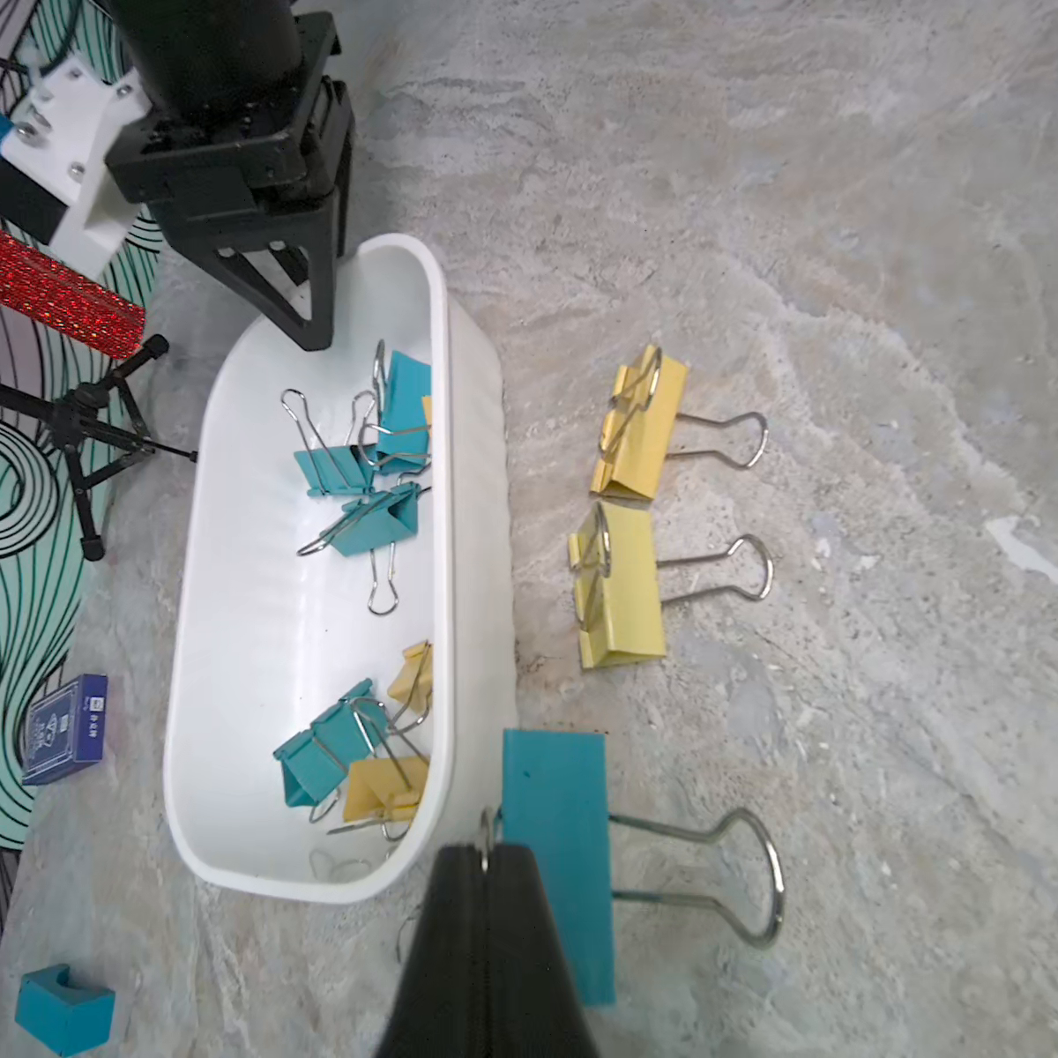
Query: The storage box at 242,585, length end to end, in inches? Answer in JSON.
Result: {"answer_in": 9.4}
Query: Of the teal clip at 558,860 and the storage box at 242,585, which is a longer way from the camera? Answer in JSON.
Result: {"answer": "storage box"}
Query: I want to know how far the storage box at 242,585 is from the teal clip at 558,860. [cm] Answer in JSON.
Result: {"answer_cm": 23.8}
